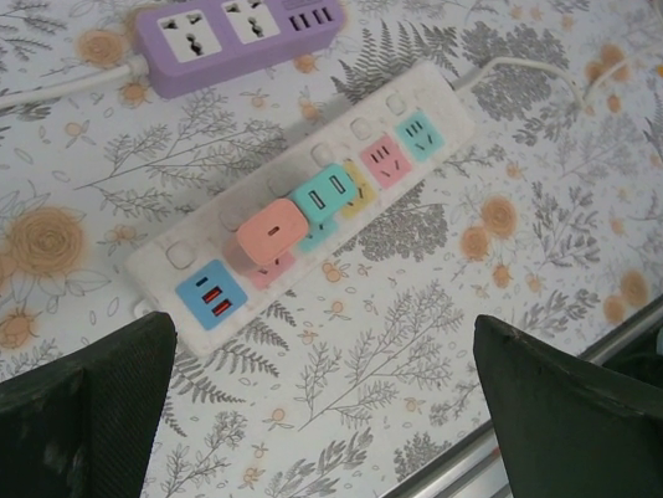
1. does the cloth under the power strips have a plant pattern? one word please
yes
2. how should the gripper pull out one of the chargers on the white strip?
grip its sides, pull straight up
3. Compute the norm of the vector from the white socket strip seen at column 428, row 87 to the pink plug seen at column 272, row 230.
211 mm
4. What's the camera's distance to the teal plug seen at column 323, row 194?
298 mm
5. Tell me how far into the scene the spot at pixel column 626, row 483 sits, measured from the camera.
74 mm
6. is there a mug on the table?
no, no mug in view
